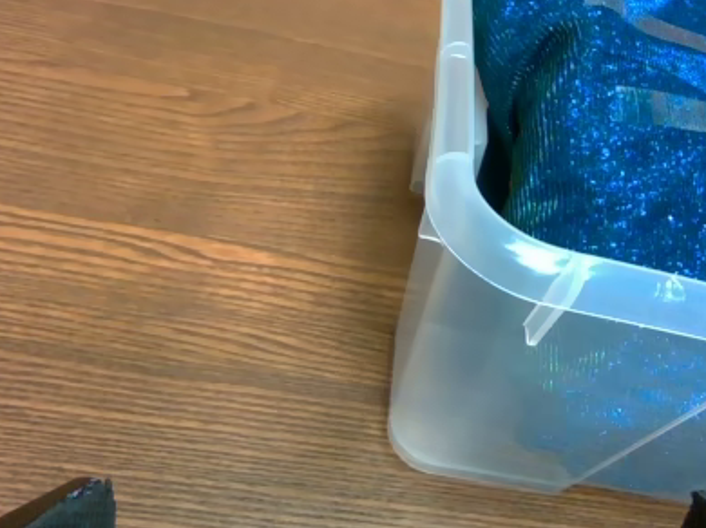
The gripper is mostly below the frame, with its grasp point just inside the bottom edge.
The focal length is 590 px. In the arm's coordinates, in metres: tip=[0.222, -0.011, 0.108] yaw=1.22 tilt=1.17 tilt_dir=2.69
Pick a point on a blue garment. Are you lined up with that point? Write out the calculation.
Blue garment: at (665, 125)
Spot straight below the gripper: below the image
Error right in the image ≈ 0.090 m
Error up in the image ≈ 0.137 m
Image right, in the arm's axes = (cos(yaw), sin(yaw)) = (cos(1.22), sin(1.22)) = (0.344, 0.939)
Image up, in the arm's axes = (-sin(yaw), cos(yaw)) = (-0.939, 0.344)
Move = error right × image right + error up × image up = 0.090 × (0.344, 0.939) + 0.137 × (-0.939, 0.344) = (-0.098, 0.132) m
New position = tip + move = (0.222, -0.011) + (-0.098, 0.132) = (0.124, 0.121) m
Length of the move = √((-0.098)² + 0.132²) = 0.164 m
Lined up (within 0.02 m)? 0.164 ≥ 0.02, so no
